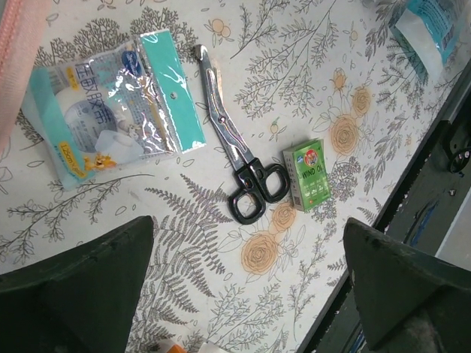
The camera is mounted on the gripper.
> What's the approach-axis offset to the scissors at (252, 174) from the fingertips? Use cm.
10.0 cm.
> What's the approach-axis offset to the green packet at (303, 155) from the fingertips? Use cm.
11.9 cm.
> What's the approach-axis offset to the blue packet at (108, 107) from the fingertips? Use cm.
8.0 cm.
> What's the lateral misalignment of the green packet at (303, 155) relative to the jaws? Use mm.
48 mm to the right.
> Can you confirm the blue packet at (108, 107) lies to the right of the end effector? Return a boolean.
False
